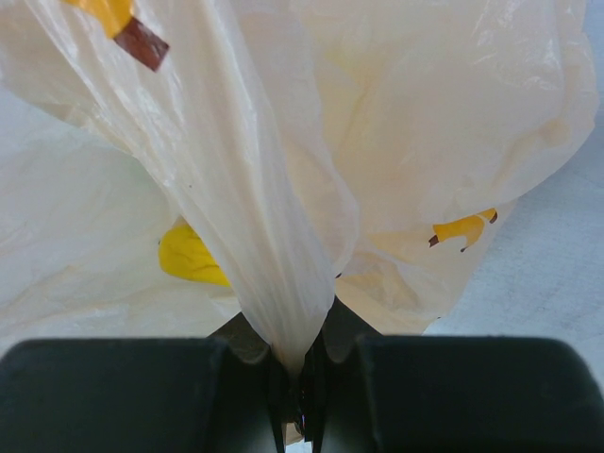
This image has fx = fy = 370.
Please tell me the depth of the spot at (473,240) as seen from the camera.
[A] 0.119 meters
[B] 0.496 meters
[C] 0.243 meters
C
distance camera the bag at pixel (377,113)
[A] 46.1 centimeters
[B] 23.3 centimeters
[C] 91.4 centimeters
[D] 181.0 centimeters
B
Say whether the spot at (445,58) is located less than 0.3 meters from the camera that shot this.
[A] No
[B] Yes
B
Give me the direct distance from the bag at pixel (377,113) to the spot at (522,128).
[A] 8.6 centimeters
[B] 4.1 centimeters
A
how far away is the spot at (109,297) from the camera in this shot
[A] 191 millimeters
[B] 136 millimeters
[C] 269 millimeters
C
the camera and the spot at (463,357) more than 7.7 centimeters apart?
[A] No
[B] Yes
A
